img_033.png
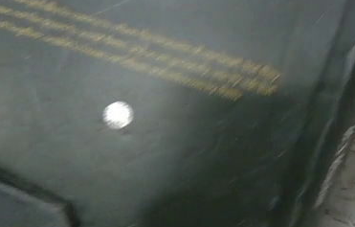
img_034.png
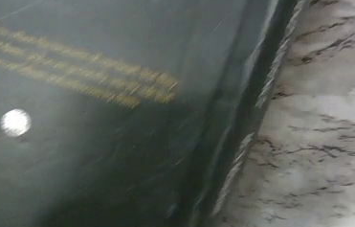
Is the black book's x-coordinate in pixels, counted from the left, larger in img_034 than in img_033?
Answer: No
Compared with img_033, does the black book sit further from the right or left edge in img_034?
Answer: Right
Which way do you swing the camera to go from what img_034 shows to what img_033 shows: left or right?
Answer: Left
